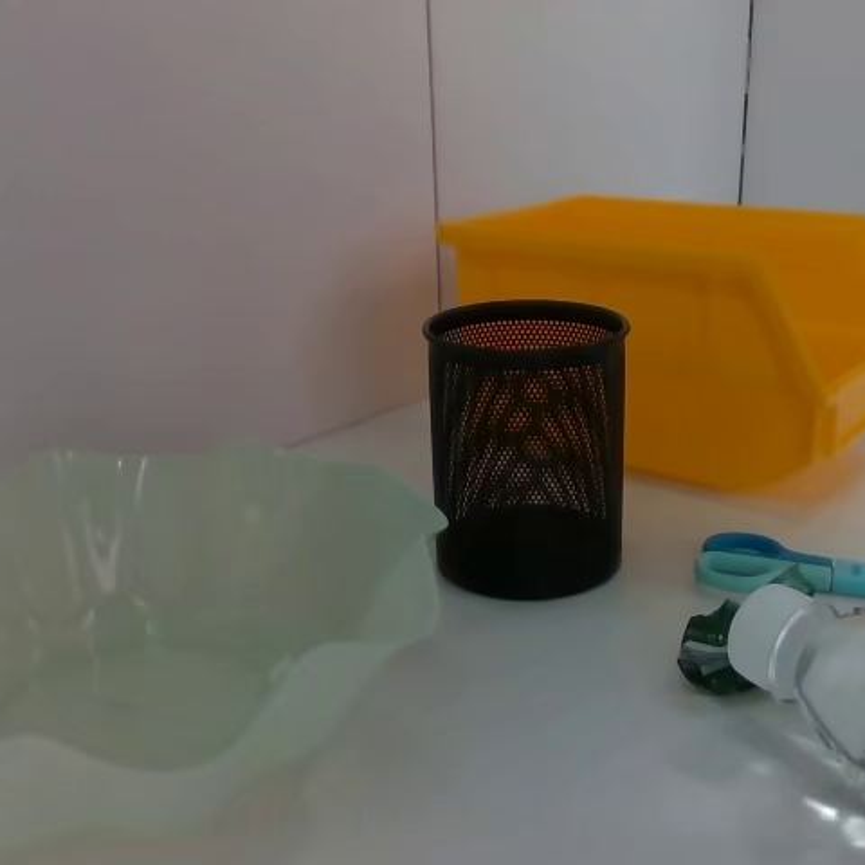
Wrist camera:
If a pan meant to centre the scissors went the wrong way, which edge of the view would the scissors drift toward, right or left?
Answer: right
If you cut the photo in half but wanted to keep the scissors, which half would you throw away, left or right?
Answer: left
